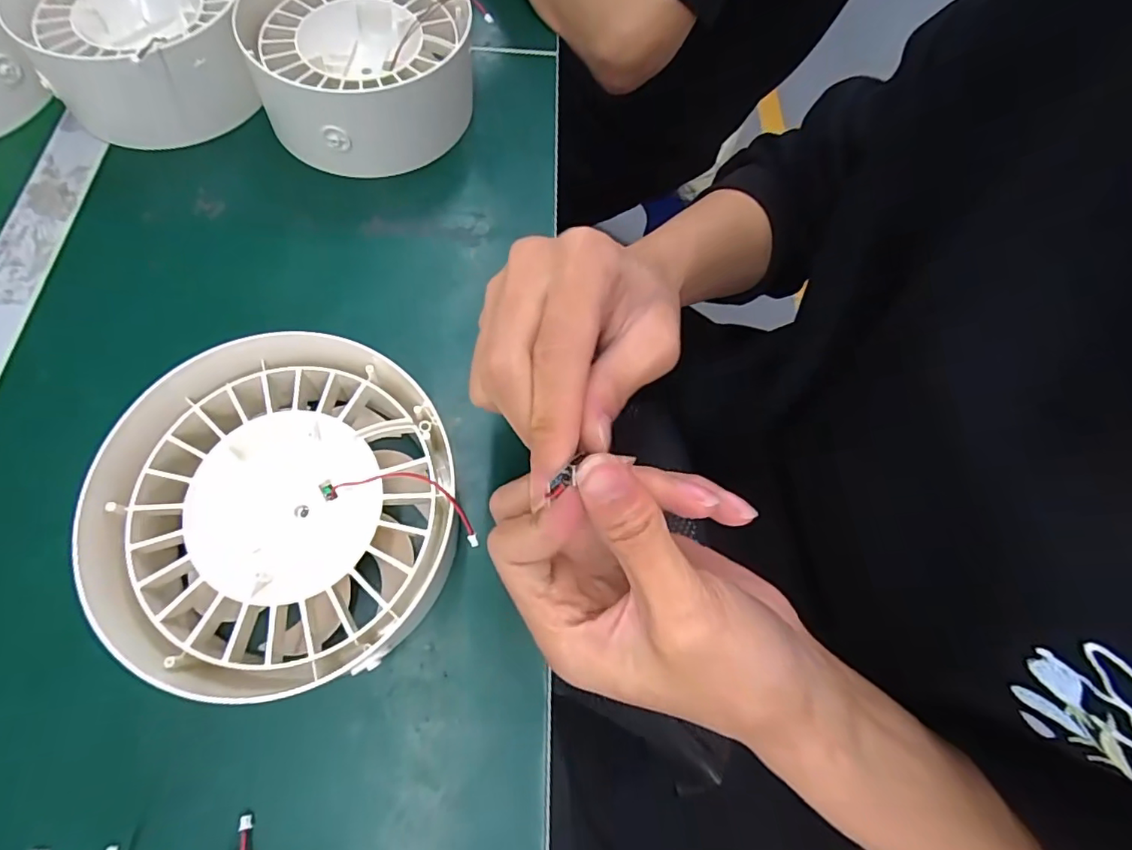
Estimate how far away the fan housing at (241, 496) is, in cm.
24.1
